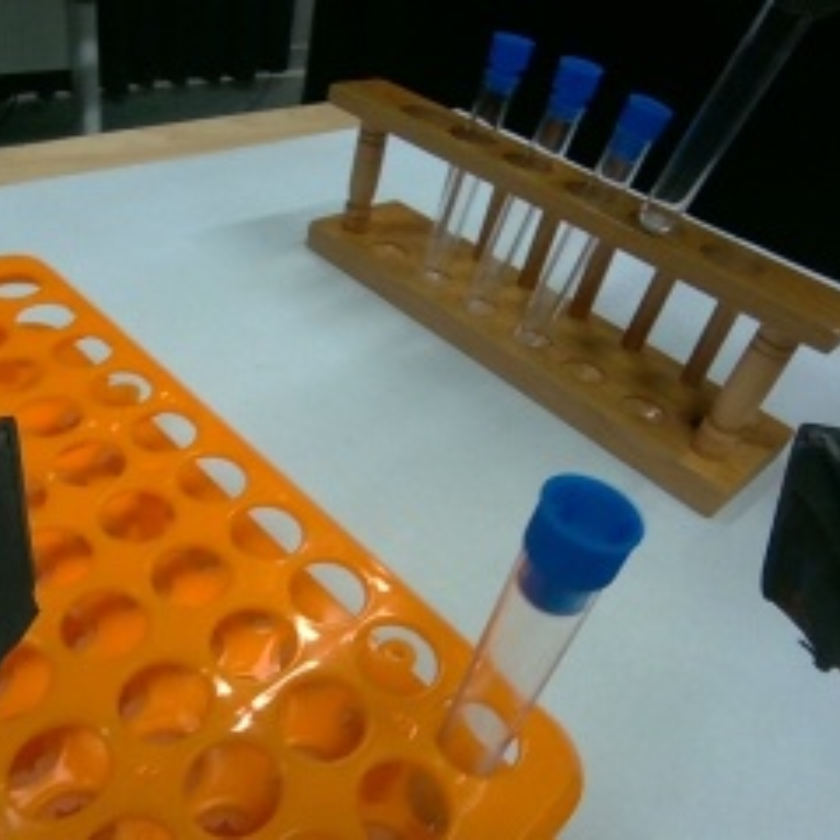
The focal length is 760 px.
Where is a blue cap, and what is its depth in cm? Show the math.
Position in the image: (586, 530)
Endpoints: (543, 610), (604, 488)
Size in pixels = √((604 − 543)² + (610 − 488)²) = 136 px
Real size ≈ 2.2 cm
Depth = focal length × real size / size in pixels = 760 × 2.2 / 136 = 12.3 cm
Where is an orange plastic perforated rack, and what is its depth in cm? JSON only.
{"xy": [215, 705], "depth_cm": 15.1}
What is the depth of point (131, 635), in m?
0.163
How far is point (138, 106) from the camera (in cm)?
227.0
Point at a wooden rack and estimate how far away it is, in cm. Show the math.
Position in the image: (687, 428)
Endpoints: (359, 137), (766, 397)
Size in pixels = √((766 − 359)² + (397 − 137)²) = 483 px
Real size ≈ 21.5 cm
Depth = focal length × real size / size in pixels = 760 × 21.5 / 483 = 33.8 cm
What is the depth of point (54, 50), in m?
1.699
